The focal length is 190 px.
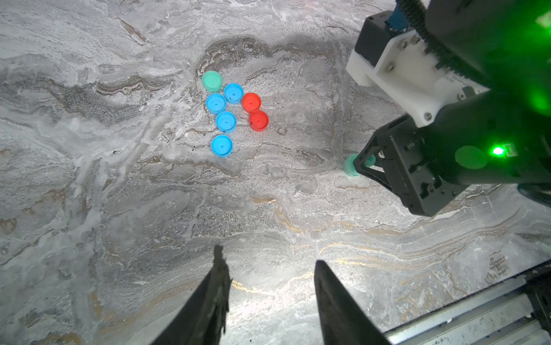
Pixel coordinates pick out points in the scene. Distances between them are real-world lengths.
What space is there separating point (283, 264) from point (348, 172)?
0.462ft

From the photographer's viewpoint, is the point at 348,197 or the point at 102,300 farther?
the point at 348,197

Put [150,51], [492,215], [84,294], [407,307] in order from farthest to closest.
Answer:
[492,215], [150,51], [407,307], [84,294]

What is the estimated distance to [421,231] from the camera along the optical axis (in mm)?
264

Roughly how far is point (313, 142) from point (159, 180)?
0.654 feet

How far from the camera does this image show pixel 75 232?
196 mm

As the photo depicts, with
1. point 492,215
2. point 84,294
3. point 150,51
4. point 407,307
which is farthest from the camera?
point 492,215

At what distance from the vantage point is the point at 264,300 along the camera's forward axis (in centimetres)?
21.0

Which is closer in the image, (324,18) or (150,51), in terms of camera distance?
(150,51)

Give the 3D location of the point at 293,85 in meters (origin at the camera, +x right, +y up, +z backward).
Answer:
(0.033, 0.108, -0.290)

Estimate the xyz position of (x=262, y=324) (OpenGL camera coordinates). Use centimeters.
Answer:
(-1.0, -16.1, -20.5)

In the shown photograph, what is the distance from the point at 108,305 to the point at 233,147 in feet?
0.634

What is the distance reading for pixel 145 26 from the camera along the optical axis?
272 millimetres

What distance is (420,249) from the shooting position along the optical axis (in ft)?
0.843

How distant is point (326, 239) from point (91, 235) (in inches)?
10.11

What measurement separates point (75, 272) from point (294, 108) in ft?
0.977

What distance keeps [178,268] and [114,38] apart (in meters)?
0.289

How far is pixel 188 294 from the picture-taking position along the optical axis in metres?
0.200

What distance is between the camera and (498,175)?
0.113 metres

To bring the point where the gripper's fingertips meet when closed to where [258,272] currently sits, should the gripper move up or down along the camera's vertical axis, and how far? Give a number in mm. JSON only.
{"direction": "down", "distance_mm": 65}

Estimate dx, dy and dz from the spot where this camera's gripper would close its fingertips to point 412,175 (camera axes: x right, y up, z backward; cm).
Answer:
(10.2, 4.2, -4.5)

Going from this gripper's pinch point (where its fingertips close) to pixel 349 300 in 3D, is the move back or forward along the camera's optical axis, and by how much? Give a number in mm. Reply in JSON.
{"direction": "back", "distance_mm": 28}

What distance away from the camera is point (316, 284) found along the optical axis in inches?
3.78

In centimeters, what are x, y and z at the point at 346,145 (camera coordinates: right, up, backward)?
(10.9, 2.4, -27.9)

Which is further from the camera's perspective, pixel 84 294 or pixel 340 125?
pixel 340 125

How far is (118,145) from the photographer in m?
0.224

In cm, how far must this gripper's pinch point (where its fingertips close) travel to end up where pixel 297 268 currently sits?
14.8
